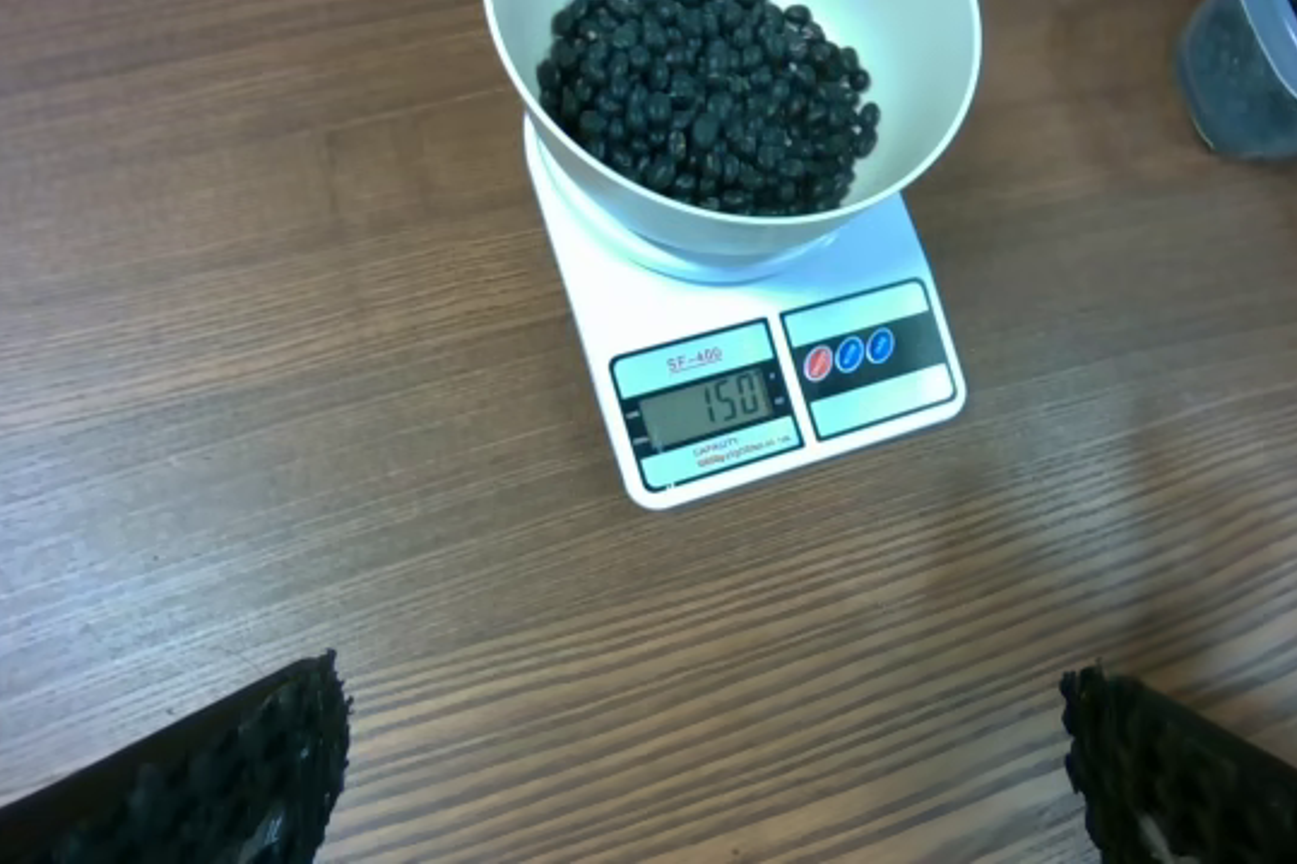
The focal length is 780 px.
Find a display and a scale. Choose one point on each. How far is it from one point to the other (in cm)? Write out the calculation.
Display: at (689, 415), depth ≈ 31.0 cm
Scale: at (776, 362), depth ≈ 31.9 cm
Offset across the image ≈ 4.1 cm
Depth offset = 31.9 - 31.0 = 0.9 cm
Straight-line distance = sqrt(offset across the image^2 + depth offset^2) = sqrt(4.1^2 + 0.9^2) = 4.2 cm
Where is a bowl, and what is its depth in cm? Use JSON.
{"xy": [913, 34], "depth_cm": 30.0}
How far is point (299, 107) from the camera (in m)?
0.33
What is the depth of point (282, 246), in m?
0.31
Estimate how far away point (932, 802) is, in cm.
31.6
